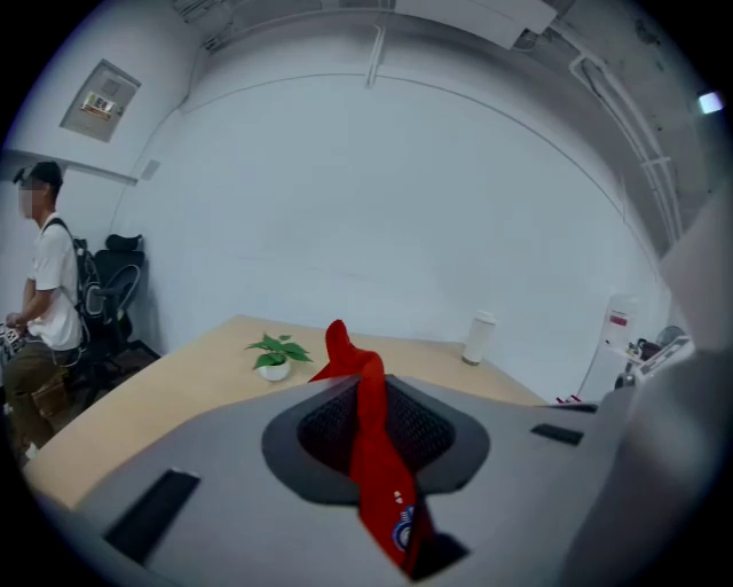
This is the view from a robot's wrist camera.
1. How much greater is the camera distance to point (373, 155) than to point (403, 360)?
13.9 cm
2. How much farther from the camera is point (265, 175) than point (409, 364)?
16.4 cm
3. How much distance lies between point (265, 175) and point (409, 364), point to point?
101.6 cm
